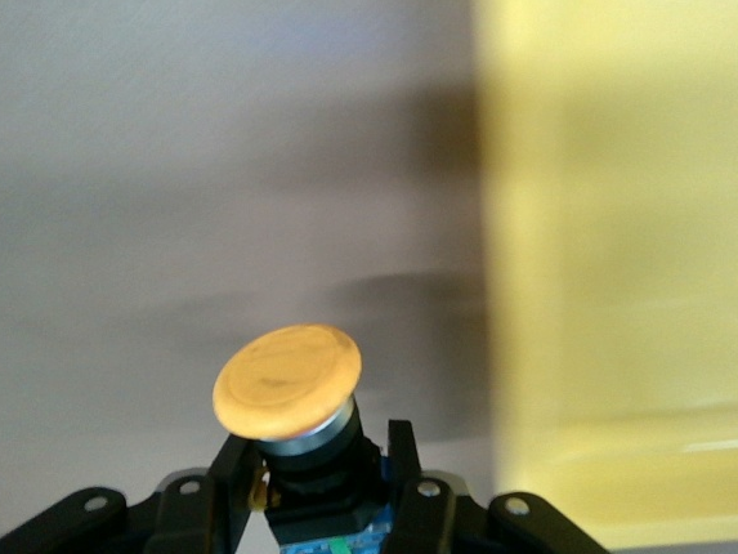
Prompt: Camera-to-spot at pixel x=370, y=186 range (mm)? No need to be exact. Digits only.
Response: 174

Prompt: How far is the spot at pixel x=370, y=186 located from the spot at pixel x=725, y=99 (mm)? No need to be exact. Digits only.
Response: 119

Prompt: How far are the spot at pixel x=84, y=133 and the spot at pixel x=443, y=80 from each other (mm)? No need to be exact. Digits only.
Response: 123

Prompt: Tell me the distance from the camera to the spot at pixel x=84, y=133. Measure in mm. No need to be exact. Digits only.
Response: 168

Prompt: Based on this photo, what's the distance between the spot at pixel x=439, y=455 and the spot at pixel x=509, y=147 (mm)? No need to be exact. Digits only.
Response: 135

Prompt: Need to know the nearer one: the spot at pixel x=725, y=99 or the spot at pixel x=439, y=455.
Response: spot at pixel x=725, y=99

Prompt: Estimate the camera's range to the spot at pixel x=509, y=147. Measure in mm. No need to be exact. Digits only.
Response: 167

